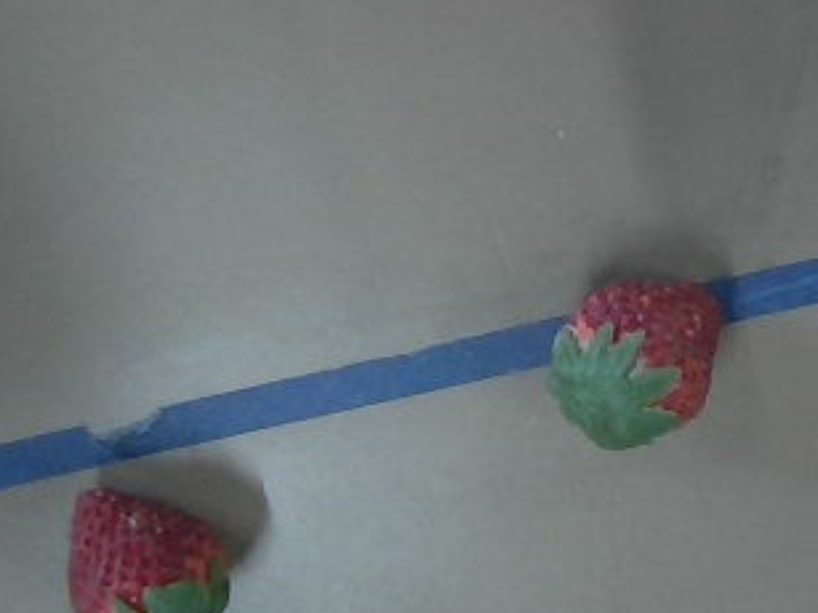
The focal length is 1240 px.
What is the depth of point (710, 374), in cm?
24.6
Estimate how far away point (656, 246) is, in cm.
25.7
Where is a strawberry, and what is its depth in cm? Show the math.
Pixel: (150, 587)
Opposite edges: (69, 561), (222, 608)
Apparent span = √((222 - 69)² + (608 - 561)²) = 160 px
Actual span ≈ 3.2 cm
Distance from the camera = focal length × actual span / apparent span = 1240 × 3.2 / 160 = 24.8 cm
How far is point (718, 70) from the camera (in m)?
0.248
